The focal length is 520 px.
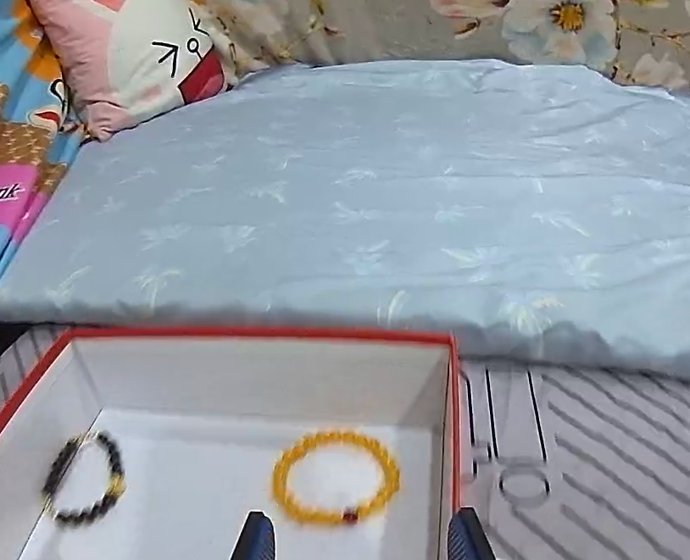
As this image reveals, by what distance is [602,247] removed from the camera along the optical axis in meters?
0.39

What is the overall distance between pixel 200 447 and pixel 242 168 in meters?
0.36

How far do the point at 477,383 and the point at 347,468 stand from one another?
0.10 metres

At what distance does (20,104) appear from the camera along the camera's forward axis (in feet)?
2.18

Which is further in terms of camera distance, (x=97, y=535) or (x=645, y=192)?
(x=645, y=192)

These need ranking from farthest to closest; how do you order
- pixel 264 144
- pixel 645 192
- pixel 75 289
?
pixel 264 144, pixel 645 192, pixel 75 289

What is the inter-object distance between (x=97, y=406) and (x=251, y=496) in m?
0.14

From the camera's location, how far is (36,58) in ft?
2.39

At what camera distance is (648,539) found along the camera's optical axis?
204mm

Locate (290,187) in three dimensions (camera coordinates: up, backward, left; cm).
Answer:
(9.2, -51.1, 5.3)

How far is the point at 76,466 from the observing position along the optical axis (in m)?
0.27

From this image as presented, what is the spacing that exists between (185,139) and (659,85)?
35.04 inches

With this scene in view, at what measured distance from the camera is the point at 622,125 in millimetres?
720

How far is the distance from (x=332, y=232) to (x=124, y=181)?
313 millimetres

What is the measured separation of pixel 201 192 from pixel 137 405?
26.9cm

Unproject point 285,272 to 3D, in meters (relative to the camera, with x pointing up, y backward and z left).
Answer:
(0.006, -0.374, 0.042)

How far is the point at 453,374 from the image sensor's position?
9.15 inches

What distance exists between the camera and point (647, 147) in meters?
0.66

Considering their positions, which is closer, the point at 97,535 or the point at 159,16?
the point at 97,535

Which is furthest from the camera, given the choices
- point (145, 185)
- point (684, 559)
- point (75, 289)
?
point (145, 185)

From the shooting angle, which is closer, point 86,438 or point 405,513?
point 405,513

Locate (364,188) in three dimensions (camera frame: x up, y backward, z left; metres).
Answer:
(0.088, -0.499, -0.018)

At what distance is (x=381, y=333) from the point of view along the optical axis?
0.853ft
